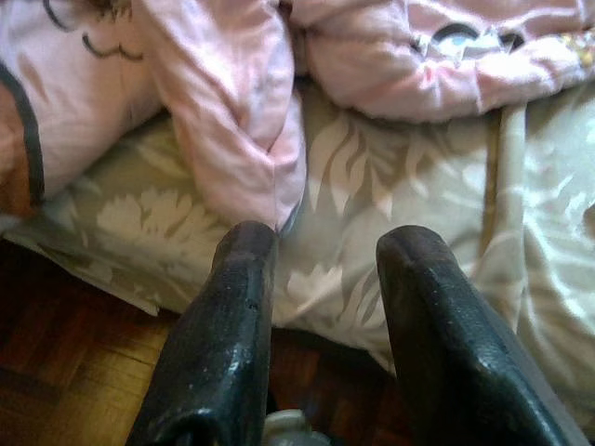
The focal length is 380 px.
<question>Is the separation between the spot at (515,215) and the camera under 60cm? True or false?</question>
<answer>true</answer>
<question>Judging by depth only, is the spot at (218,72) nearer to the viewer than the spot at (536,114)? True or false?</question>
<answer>true</answer>
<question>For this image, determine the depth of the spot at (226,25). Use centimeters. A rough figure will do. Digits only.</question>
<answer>23</answer>
